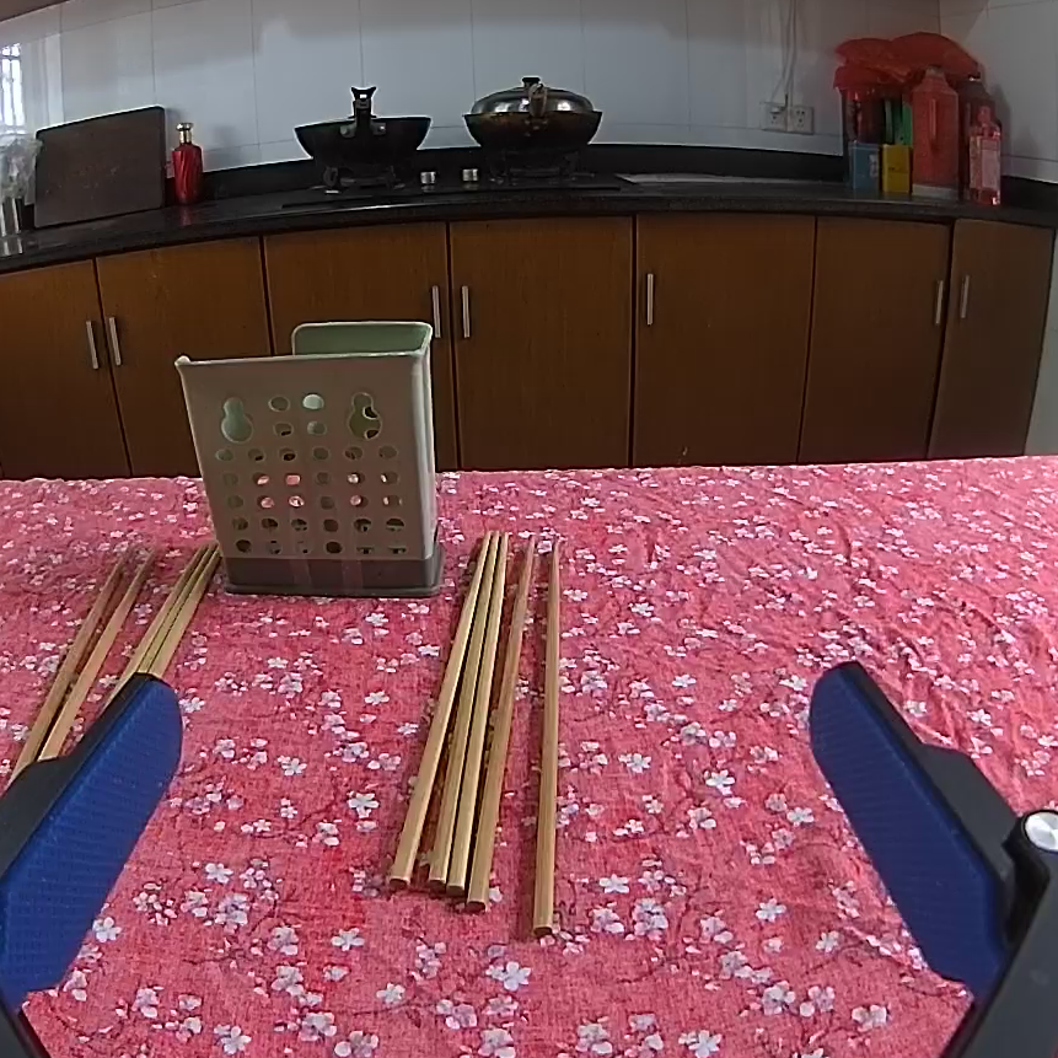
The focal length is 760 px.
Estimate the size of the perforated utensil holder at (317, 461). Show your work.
Real size ≈ 15.5 cm
Opposite edges: (303, 323), (315, 593)
Apparent size = sqrt((315 - 303)^2 + (593 - 323)^2) = 270 px
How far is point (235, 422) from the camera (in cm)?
38.2
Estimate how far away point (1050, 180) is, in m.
1.490
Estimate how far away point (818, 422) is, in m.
1.667
